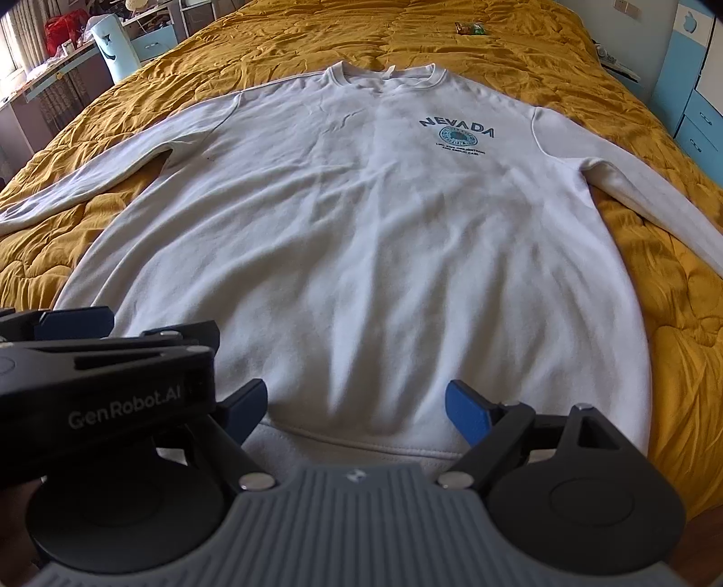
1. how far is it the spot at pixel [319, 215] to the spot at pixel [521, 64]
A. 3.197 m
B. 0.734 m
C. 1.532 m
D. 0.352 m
B.
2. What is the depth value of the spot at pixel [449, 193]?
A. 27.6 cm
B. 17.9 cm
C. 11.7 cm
A.
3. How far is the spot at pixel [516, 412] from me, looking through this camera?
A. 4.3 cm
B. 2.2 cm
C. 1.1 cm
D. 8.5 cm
D.
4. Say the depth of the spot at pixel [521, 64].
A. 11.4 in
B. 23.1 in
B.
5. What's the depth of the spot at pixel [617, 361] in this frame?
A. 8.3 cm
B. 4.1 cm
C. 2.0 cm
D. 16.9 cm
D.
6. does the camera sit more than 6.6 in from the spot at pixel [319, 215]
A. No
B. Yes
B.
